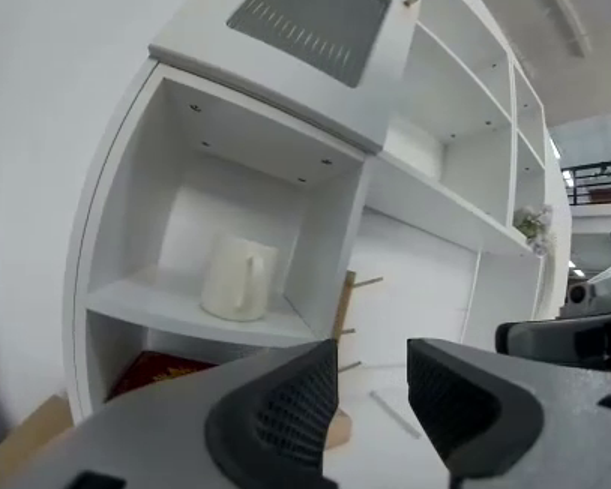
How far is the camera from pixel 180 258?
43.3 cm

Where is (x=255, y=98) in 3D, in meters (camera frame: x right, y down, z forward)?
(-0.061, -0.159, 0.229)

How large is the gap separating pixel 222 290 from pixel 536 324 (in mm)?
283

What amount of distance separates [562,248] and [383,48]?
6.907 ft

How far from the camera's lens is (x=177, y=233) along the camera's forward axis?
430mm

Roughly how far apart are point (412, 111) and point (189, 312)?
0.680 m

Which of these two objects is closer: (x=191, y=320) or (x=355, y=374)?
(x=191, y=320)

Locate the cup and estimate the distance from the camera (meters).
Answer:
(237, 278), 0.254 meters

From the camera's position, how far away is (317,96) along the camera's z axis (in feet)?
0.753

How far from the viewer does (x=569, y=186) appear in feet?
7.257

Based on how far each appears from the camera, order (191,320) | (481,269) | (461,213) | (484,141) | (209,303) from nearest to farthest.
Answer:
(191,320) < (209,303) < (461,213) < (484,141) < (481,269)

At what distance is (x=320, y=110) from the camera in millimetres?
231

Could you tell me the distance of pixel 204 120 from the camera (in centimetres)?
28.0

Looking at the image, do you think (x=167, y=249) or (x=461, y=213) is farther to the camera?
(x=167, y=249)

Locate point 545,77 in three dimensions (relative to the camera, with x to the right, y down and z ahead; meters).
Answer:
(4.472, -3.400, 2.149)

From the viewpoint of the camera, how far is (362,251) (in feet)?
1.785

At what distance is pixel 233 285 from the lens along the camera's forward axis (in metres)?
0.253

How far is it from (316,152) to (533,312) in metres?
0.787
